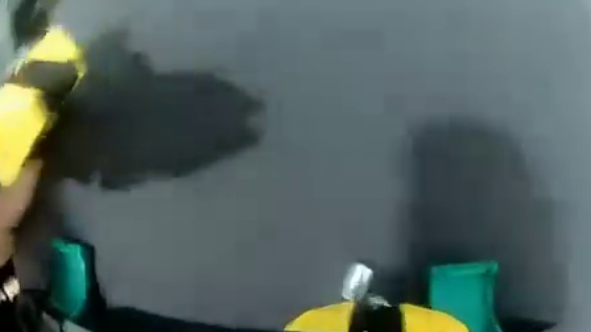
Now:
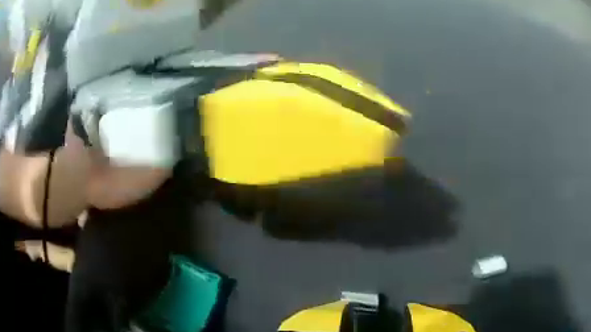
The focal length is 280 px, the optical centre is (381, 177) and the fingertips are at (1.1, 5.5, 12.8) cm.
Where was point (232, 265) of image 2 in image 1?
[86, 230]
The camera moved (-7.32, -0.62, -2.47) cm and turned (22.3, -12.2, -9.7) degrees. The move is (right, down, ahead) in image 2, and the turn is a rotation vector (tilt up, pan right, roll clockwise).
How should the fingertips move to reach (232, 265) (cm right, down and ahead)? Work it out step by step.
Same point in image 1: (86, 230)
Lens distortion: too large to triangulate
Estimated depth ≈ 13.7 cm
Right of the camera ≈ -8.4 cm
Down from the camera ≈ 5.0 cm
From the fingertips = (right, down, depth) − fingertips = (-8.4, 5.0, 13.7) − (1.1, 5.5, 12.8) = (-9.5, -0.5, 0.9) cm
If I closed now, would that point be between the fingertips? no
